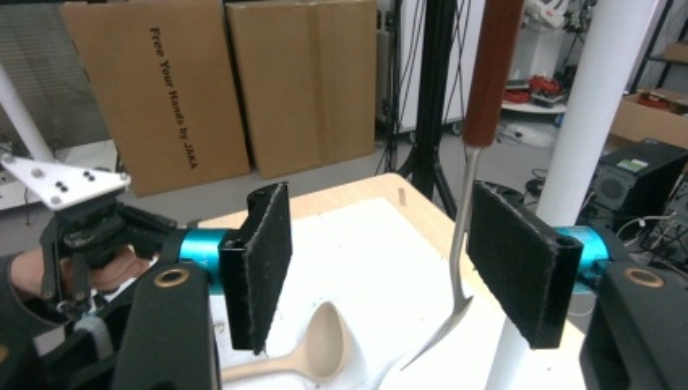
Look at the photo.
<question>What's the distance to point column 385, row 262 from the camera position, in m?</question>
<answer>That's 0.544 m.</answer>
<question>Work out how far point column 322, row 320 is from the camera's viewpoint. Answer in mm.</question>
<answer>Its depth is about 423 mm.</answer>
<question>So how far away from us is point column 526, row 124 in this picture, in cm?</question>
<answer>257.4 cm or so.</answer>
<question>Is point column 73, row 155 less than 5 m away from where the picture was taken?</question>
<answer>Yep.</answer>
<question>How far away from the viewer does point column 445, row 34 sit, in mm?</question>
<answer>1293 mm.</answer>
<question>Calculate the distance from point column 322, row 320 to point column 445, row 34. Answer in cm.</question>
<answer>Around 120.8 cm.</answer>
